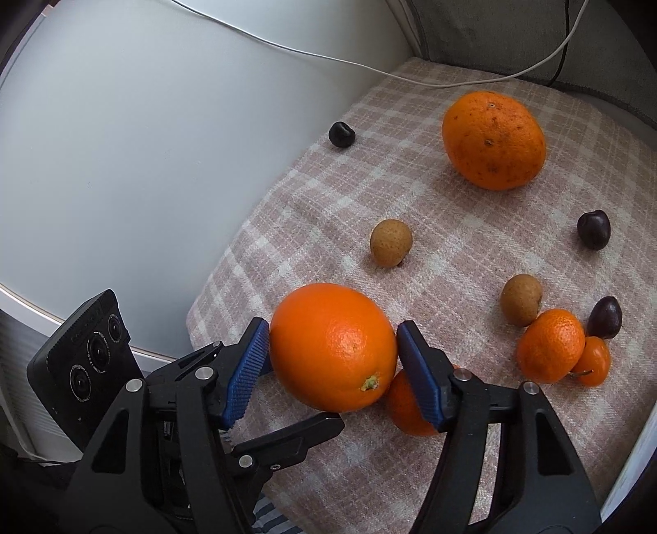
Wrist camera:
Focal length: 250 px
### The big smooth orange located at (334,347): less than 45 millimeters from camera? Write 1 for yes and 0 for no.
0

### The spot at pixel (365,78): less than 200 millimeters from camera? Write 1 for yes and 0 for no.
0

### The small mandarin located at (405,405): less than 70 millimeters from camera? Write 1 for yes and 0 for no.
0

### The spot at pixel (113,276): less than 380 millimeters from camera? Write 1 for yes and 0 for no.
1

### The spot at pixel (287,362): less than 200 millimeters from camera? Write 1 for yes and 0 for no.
1

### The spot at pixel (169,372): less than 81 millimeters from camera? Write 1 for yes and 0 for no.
0

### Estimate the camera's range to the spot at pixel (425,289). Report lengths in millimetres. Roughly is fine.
144 millimeters

